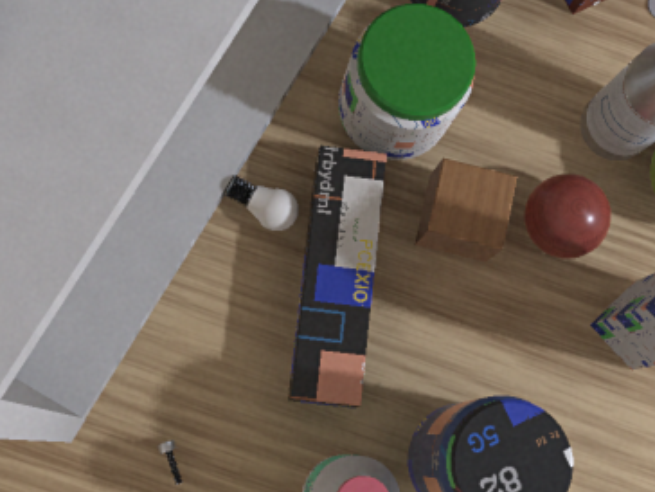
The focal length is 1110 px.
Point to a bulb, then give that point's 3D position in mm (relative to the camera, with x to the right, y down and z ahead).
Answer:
(265, 202), at (-40, -28, 727)

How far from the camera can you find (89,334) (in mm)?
710

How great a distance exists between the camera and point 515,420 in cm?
60.9

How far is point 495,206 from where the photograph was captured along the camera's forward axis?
715 mm

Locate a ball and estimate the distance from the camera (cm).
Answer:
[567, 217], 71.3 cm

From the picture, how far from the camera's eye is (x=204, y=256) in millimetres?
743

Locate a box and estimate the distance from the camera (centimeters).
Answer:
(337, 278), 71.1 centimeters

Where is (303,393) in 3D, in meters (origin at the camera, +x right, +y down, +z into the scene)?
(-0.015, 0.092, 0.696)

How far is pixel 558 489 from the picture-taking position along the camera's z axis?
1.983ft

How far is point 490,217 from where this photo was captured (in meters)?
0.714

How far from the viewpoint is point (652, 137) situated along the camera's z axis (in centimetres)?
72.3

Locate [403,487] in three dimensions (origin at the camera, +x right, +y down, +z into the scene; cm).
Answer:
(5.0, 15.7, 72.8)

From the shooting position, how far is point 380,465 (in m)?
0.649
